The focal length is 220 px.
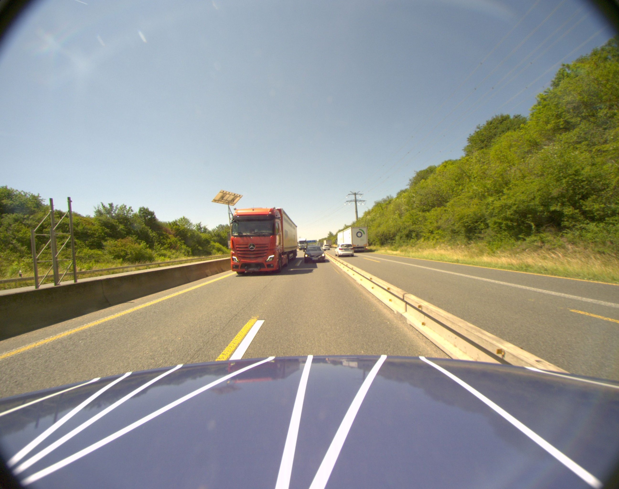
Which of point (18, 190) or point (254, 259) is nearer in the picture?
point (254, 259)

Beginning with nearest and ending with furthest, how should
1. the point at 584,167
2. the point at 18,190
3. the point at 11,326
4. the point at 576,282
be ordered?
the point at 11,326, the point at 576,282, the point at 584,167, the point at 18,190

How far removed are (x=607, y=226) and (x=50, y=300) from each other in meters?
19.7

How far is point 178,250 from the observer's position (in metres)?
46.9

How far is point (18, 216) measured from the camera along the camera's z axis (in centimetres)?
2545

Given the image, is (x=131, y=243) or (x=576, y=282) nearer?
(x=576, y=282)

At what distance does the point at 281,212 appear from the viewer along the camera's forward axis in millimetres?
14080

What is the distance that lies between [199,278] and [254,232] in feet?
13.1

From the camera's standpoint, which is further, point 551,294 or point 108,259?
point 108,259

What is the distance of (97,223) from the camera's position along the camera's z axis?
34.6 metres

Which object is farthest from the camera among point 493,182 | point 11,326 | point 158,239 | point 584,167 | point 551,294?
point 158,239

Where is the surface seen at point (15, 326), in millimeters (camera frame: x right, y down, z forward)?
(-5948, 1592, 4378)

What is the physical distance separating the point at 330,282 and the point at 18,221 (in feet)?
127

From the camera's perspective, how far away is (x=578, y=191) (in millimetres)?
10947

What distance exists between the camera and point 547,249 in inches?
451

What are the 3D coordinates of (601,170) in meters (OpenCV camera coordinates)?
(15.01, -3.94, 11.20)

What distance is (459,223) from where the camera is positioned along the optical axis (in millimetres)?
17390

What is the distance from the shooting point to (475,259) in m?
14.8

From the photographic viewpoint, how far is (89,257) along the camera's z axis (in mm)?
28688

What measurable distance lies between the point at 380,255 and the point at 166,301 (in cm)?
2208

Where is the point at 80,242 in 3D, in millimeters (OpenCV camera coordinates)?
(-30697, -580, 29035)

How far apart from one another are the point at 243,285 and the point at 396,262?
11874mm

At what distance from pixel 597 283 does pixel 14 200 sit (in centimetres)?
5101
